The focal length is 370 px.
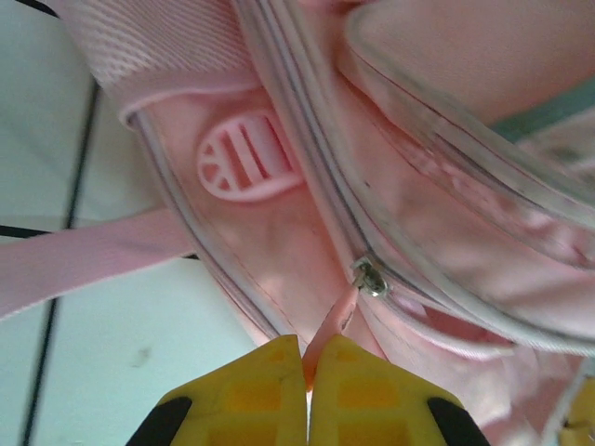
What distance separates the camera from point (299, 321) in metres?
0.153

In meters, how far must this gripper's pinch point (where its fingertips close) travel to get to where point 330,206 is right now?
0.054

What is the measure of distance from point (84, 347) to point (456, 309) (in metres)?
0.145

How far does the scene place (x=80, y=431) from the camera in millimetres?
147

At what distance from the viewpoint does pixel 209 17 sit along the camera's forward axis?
0.482 ft

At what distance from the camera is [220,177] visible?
0.150 metres

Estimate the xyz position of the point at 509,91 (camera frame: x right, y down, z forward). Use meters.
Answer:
(0.079, -0.049, 0.135)

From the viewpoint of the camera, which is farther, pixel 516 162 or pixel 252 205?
pixel 252 205

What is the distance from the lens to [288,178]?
0.154m

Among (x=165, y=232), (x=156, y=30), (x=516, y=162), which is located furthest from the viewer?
(x=165, y=232)

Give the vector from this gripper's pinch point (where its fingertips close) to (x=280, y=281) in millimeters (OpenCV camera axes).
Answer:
(-8, -11, 59)

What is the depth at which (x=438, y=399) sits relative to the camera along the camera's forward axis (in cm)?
6.4

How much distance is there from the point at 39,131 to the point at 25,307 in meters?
0.072

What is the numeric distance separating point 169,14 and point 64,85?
5.9 centimetres

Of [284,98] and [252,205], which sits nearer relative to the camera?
[284,98]

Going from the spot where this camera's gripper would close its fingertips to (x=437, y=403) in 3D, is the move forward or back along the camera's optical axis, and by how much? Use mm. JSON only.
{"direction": "back", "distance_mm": 32}

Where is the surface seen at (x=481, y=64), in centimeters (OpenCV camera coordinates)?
(7.1, -6.1, 13.9)

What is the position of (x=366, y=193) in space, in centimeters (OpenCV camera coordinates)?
(2.3, -1.0, 12.2)

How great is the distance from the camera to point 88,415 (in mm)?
149

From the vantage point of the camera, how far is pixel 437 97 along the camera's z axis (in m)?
0.121

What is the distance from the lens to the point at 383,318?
0.453 feet

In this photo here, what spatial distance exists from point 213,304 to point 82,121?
4.10 inches

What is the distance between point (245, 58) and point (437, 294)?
0.117 meters

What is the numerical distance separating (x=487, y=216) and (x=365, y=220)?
0.140 ft

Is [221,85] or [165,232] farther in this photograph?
[165,232]

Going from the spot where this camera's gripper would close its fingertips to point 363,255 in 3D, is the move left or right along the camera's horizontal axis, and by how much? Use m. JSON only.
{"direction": "right", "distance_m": 0.021}

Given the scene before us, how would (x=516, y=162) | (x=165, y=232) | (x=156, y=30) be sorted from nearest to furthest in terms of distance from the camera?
(x=516, y=162)
(x=156, y=30)
(x=165, y=232)
